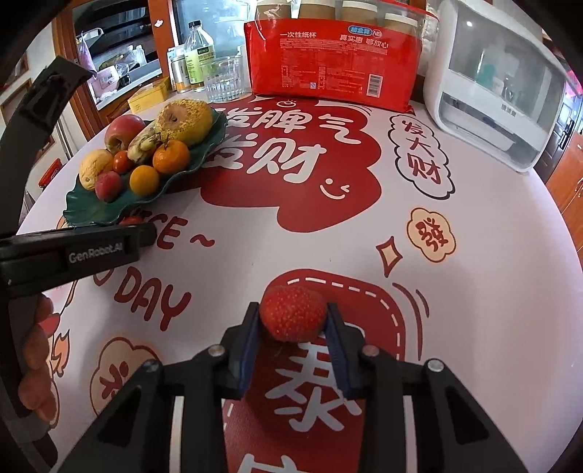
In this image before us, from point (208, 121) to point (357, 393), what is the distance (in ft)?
0.900

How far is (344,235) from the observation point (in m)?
0.160

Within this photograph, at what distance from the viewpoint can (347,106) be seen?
0.993ft

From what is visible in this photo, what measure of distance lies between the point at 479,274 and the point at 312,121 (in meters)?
0.267

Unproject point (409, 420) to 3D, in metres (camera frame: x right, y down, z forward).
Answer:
(0.069, 0.100, 0.088)

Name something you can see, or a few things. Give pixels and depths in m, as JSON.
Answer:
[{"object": "red bumpy strawberry-like fruit", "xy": [293, 313], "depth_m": 0.097}]

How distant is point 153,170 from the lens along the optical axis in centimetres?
17.3

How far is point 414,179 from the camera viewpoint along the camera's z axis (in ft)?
0.647

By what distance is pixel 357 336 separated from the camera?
8.5 cm

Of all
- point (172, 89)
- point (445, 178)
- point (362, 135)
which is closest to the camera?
point (445, 178)

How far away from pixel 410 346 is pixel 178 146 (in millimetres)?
254

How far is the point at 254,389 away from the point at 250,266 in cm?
7.9

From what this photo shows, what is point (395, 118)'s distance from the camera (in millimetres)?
286

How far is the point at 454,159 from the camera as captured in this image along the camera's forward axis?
227 mm

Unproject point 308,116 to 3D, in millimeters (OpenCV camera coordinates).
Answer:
(23, -190, 274)

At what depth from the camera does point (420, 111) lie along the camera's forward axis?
32.1cm

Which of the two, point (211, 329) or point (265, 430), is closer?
point (265, 430)

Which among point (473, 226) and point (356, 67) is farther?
point (356, 67)
